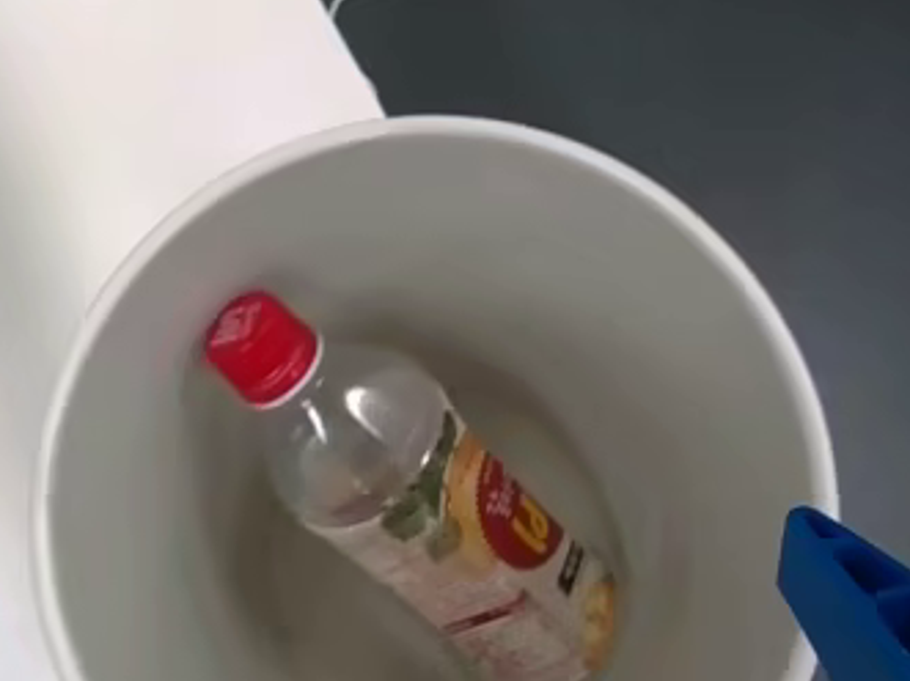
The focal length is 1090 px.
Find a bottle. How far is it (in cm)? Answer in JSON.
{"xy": [378, 459], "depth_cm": 35.5}
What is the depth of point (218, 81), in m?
0.602
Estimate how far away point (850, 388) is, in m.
1.209
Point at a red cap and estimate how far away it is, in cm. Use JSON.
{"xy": [262, 350], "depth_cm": 34.5}
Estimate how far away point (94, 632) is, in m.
0.285
